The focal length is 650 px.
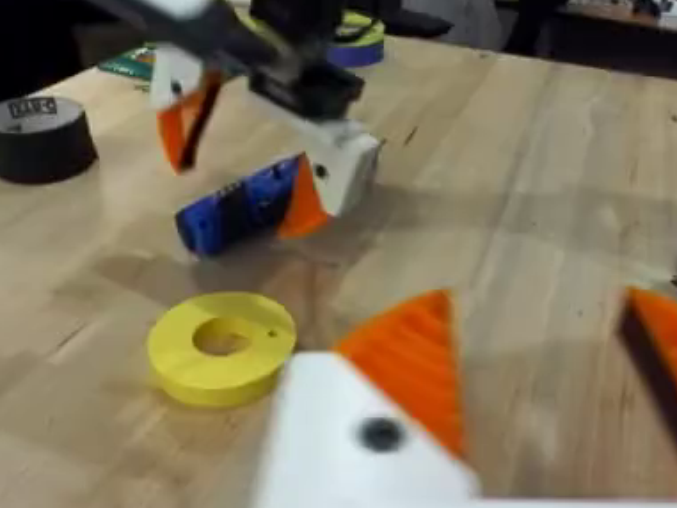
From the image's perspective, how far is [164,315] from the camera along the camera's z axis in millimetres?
439

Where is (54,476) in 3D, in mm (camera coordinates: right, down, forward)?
(-143, 112, 332)

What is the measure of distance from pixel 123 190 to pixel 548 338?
0.378 m

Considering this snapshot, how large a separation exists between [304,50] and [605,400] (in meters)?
0.273

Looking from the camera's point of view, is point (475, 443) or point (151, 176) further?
point (151, 176)

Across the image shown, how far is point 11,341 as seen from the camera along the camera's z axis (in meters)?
0.415

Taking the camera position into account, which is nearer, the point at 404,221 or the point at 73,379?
the point at 73,379

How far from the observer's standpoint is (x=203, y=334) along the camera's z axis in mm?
409

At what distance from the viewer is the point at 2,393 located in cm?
37.9

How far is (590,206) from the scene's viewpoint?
0.575 metres

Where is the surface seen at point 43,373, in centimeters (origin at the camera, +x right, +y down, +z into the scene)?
(-17.4, 7.1, 39.2)

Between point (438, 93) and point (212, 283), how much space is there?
0.448 meters

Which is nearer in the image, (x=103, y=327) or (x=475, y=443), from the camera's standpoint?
(x=475, y=443)

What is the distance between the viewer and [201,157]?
635mm

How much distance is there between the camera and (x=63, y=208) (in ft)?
1.807

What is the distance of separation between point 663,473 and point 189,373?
26.6 centimetres

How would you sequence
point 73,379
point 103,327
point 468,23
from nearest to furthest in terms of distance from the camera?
point 73,379 < point 103,327 < point 468,23

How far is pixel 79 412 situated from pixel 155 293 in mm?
110

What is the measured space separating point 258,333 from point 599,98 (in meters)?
0.606

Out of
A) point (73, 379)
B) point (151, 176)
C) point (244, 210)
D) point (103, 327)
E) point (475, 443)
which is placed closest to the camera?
point (475, 443)

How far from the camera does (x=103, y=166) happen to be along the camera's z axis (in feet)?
2.021

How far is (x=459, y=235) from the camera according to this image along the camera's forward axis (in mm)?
530

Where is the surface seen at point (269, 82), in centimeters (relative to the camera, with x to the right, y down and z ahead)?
(-4.1, -10.2, 39.4)
